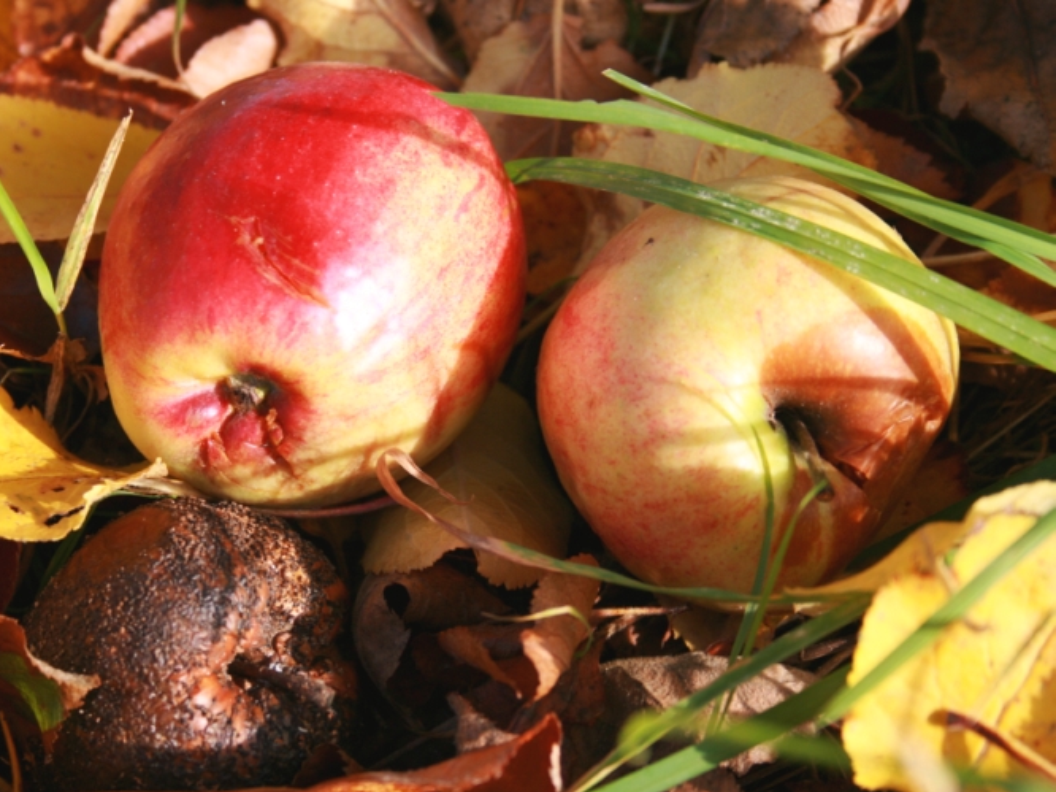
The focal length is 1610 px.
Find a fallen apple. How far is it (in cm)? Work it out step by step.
Pixel: (309, 283)
Edge pixels: (167, 464), (446, 105)
Size in pixels = √((446 − 167)² + (464 − 105)²) = 455 px
Real size ≈ 6.8 cm
Depth = focal length × real size ÷ size in pixels = 1610 × 6.8 ÷ 455 = 24.1 cm
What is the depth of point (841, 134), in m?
0.268
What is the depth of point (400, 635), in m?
0.246
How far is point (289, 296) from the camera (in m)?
0.232
